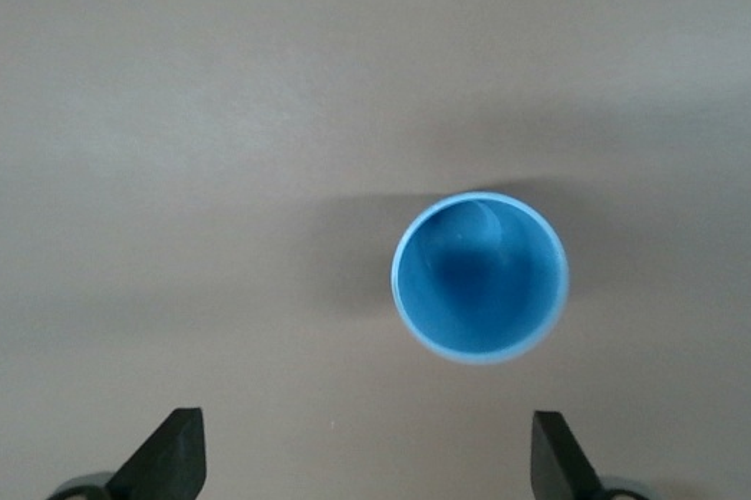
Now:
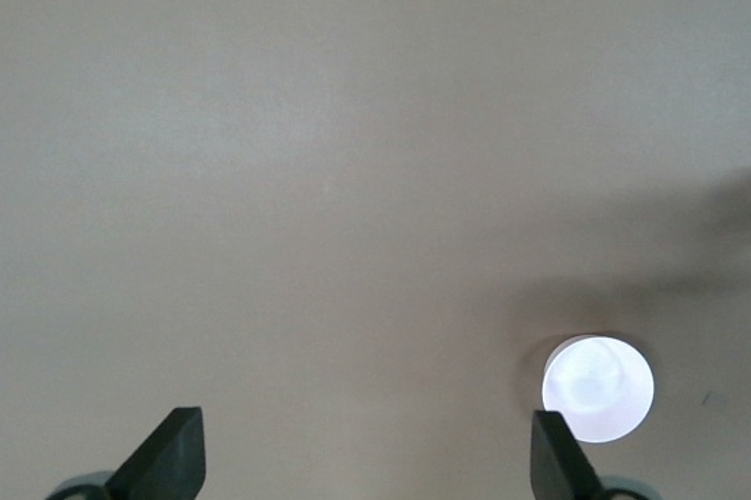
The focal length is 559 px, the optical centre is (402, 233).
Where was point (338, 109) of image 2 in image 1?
[313, 237]
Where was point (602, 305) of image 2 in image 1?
out of view
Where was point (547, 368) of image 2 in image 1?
out of view
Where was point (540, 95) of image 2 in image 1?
[653, 210]
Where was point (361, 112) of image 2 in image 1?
[352, 242]
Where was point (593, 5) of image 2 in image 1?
[749, 58]
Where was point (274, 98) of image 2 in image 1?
[205, 219]
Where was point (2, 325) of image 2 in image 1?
out of view
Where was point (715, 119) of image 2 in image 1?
out of view
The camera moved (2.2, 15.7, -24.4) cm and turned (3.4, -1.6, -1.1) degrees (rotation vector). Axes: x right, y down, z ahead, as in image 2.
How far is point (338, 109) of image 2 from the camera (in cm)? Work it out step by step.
In image 1: (313, 237)
Lens distortion: small
With the camera's turn undone = (313, 237) rotated by (-3.4, 1.6, 1.1) degrees = (328, 269)
Shift in y = 269 - 109 = 160 px
Pixels from centre = 269 - 233 = 36 px
Depth = (focal length * move down - pixels from centre * move ahead) / shift = (559 * 15.7 - 36 * (-24.4)) / 160 = (8776.3 - (-878.4)) / 160 = 9654.7 / 160 = 60.3 cm
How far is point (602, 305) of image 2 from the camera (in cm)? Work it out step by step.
In image 1: out of view, so can't triangulate
Depth by eye ~ 62.0 cm
